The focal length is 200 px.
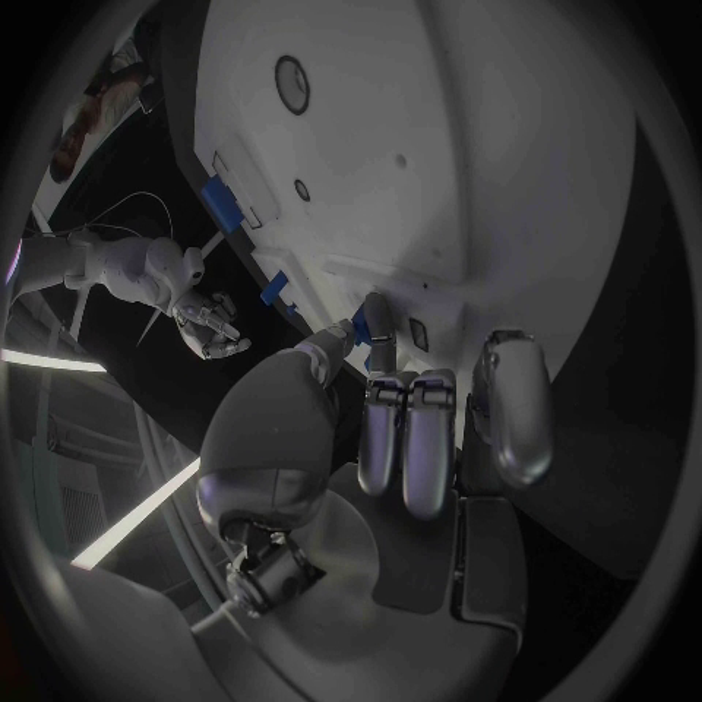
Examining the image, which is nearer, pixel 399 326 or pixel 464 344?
pixel 464 344

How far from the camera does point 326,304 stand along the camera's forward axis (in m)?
0.237

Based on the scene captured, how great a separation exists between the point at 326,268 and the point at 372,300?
5.7 cm

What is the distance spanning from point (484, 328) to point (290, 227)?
165 millimetres

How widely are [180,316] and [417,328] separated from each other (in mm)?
396

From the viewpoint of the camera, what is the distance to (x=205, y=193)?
0.167m

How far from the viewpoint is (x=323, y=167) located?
76 mm

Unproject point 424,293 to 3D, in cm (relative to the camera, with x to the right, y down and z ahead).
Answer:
(3.7, -2.4, 9.8)

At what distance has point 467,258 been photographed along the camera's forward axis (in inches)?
2.59

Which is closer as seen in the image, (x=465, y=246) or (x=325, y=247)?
(x=465, y=246)

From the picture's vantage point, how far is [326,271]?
0.505ft

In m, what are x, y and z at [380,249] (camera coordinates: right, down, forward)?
(0.013, -0.040, 0.092)

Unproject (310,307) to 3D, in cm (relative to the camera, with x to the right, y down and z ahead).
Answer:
(-5.5, -4.5, 24.8)

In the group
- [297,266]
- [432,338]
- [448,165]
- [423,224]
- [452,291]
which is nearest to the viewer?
[448,165]

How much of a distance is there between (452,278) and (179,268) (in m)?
0.413

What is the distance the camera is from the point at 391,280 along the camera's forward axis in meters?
0.113

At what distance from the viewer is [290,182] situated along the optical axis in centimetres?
10.1

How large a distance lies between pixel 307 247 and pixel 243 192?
6.9cm

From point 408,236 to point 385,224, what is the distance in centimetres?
1.2

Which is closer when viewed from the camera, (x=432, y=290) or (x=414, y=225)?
(x=414, y=225)

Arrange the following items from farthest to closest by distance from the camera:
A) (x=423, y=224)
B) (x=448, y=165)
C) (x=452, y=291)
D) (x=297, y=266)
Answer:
(x=297, y=266) > (x=452, y=291) > (x=423, y=224) > (x=448, y=165)

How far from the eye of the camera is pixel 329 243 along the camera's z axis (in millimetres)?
121

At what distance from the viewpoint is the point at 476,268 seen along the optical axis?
69 millimetres
